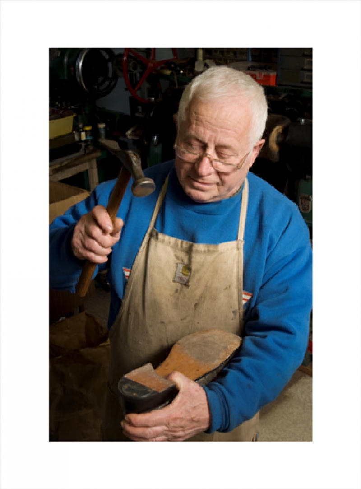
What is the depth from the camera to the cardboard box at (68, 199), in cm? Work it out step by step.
Opposite edges: (50, 180), (50, 223)
True span across the view ~ 20.9 cm
Span in pixels = 223 - 180 = 43 px
Focal length ~ 470 px
Distance = focal length * true span / span in pixels = 470 * 20.9 / 43 = 228.4 cm
